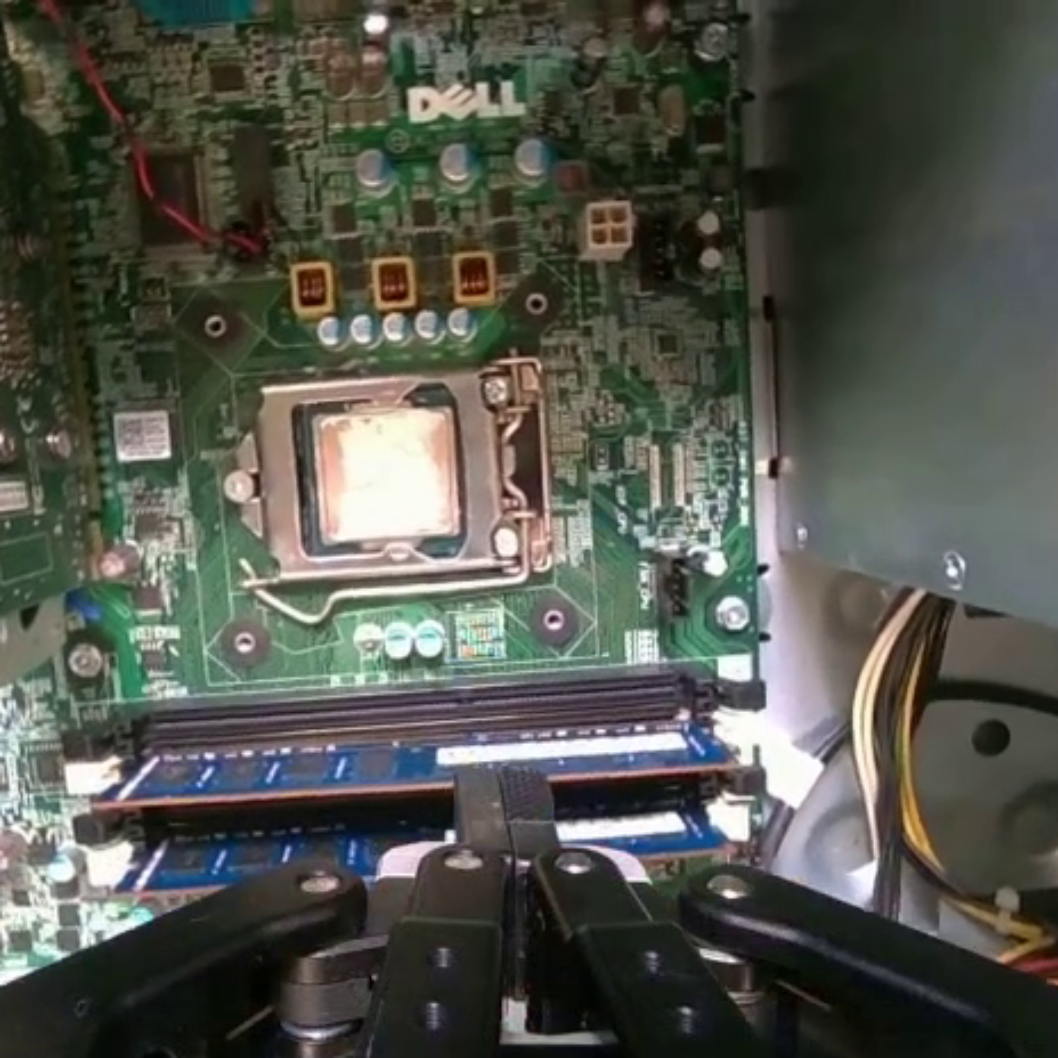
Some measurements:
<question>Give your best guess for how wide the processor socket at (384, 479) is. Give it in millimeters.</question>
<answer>49 mm</answer>
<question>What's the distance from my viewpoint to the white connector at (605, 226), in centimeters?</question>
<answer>19.7 cm</answer>
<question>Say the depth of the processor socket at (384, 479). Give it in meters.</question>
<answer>0.209 m</answer>
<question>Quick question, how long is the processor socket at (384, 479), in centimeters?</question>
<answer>7.3 cm</answer>
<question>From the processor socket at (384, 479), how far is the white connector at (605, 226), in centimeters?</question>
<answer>7.4 cm</answer>
